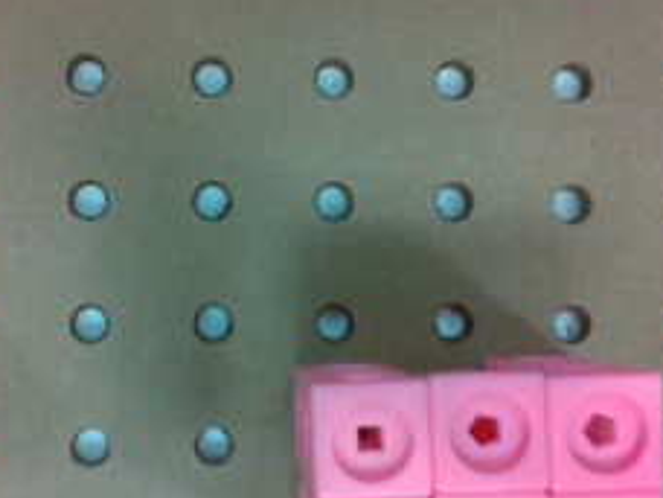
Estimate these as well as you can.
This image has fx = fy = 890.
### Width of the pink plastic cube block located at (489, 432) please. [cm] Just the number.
1.9

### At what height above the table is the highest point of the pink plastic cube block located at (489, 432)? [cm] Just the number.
4.1

